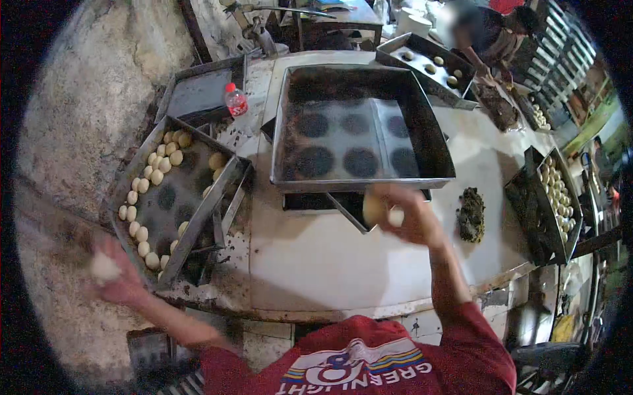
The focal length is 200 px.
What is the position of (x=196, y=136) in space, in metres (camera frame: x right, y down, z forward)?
(-0.392, -0.191, 0.510)

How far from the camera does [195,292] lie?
1.634 ft

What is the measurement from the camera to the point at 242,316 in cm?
46.6

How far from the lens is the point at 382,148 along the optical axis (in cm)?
49.2

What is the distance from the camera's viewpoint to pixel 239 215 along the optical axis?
0.581m

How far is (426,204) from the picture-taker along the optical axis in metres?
0.274

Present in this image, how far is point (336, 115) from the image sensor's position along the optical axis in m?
0.540

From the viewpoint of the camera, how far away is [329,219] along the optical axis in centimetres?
55.6

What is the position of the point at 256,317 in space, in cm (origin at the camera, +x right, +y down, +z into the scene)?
(-19.0, 32.8, 46.9)

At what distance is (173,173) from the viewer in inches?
19.37

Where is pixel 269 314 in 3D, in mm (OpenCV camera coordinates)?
(-150, 315, 473)

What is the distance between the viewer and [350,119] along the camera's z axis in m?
0.531
